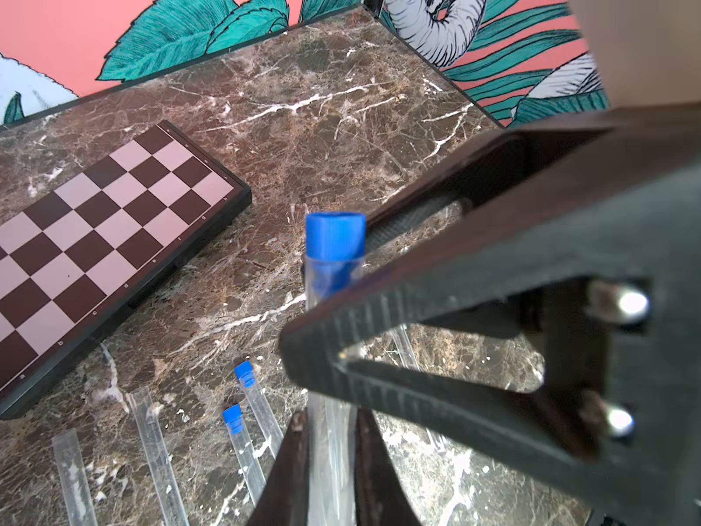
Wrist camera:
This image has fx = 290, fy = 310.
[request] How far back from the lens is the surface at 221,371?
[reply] Around 0.279 metres.
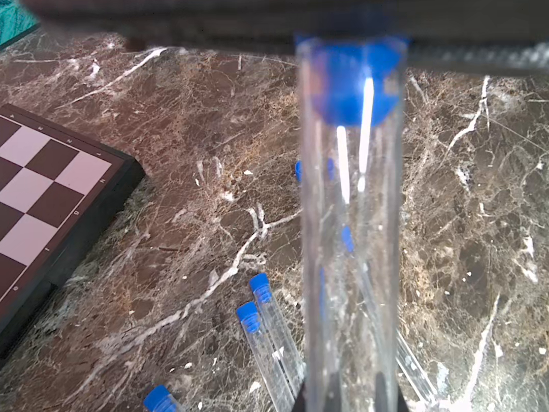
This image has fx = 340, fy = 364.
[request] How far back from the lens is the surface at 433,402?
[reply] Around 0.257 metres.
